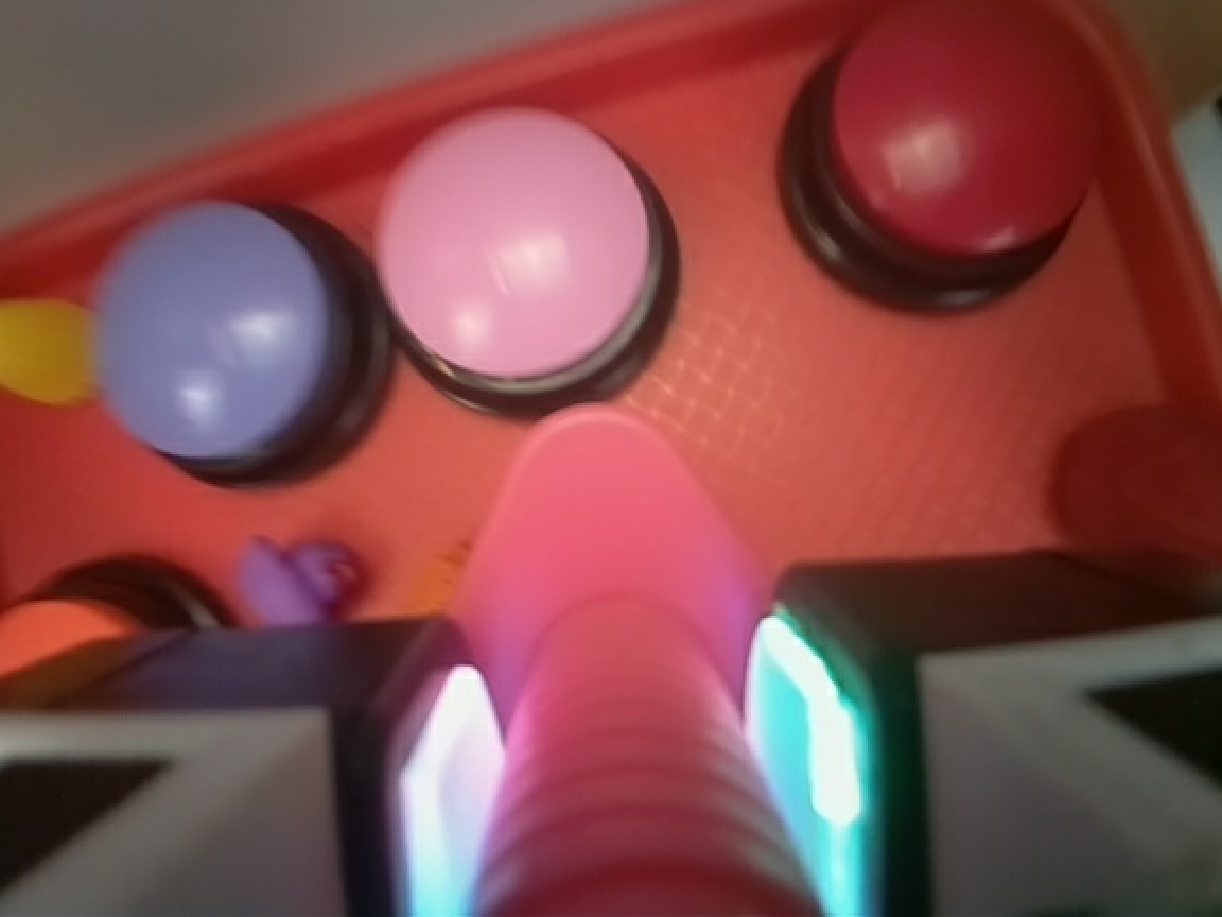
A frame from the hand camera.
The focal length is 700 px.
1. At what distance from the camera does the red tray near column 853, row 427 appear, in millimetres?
208
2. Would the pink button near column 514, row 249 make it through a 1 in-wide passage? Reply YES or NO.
NO
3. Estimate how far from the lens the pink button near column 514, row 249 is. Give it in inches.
7.2
